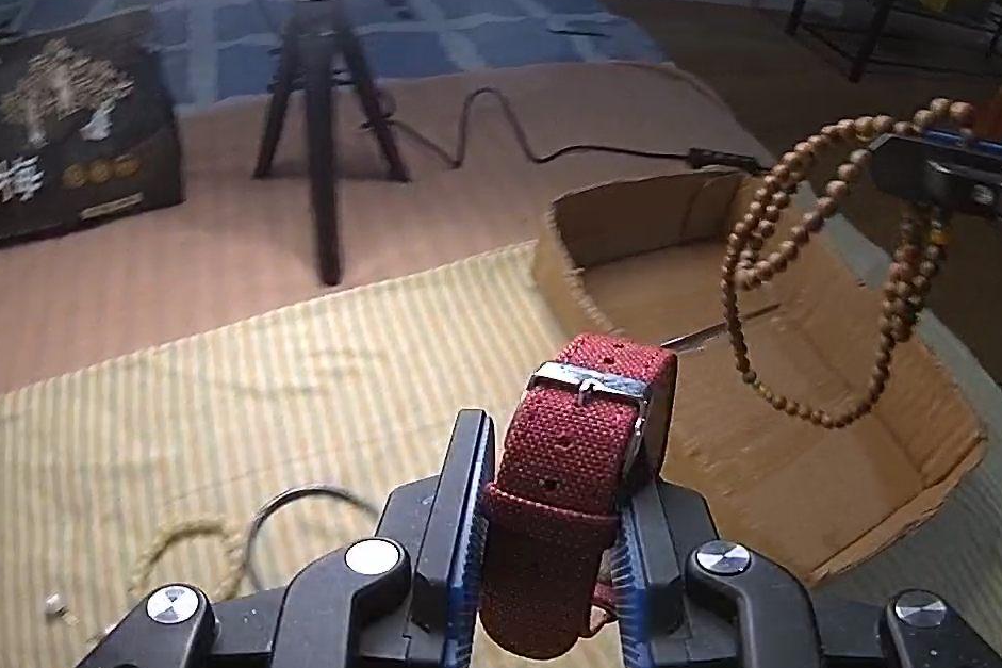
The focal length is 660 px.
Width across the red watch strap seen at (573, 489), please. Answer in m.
0.020 meters
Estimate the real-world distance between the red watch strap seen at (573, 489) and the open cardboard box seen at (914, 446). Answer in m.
0.345 meters
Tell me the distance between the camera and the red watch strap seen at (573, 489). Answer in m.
0.096 meters
